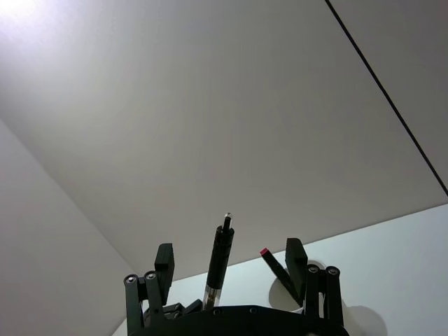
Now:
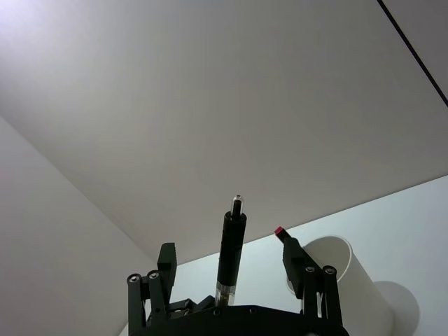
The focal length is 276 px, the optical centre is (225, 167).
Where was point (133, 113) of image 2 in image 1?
[135, 130]
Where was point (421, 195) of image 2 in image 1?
[396, 227]
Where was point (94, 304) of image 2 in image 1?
[74, 315]
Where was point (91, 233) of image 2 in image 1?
[79, 242]
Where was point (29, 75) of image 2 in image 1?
[40, 86]
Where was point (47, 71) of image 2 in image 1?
[58, 83]
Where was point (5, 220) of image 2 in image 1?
out of view
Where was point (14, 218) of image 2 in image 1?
[6, 220]
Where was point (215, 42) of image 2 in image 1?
[218, 73]
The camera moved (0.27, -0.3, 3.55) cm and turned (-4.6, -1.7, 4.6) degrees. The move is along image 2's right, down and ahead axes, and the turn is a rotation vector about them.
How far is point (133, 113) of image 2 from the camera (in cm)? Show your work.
Match in image 1: (135, 130)
Lens distortion: small
With the camera's turn undone = (135, 130) rotated by (4.6, 1.7, -4.6) degrees = (139, 115)
Parallax in x = 139 - 133 = 6 px, too small to triangulate
Depth by eye: about 61.2 cm
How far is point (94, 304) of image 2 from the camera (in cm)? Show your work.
Match in image 1: (74, 315)
Lens distortion: small
With the camera's turn undone = (74, 315) rotated by (4.6, 1.7, -4.6) degrees = (101, 296)
Parallax in y = 296 - 304 = -8 px, too small to triangulate
Depth by eye: about 71.4 cm
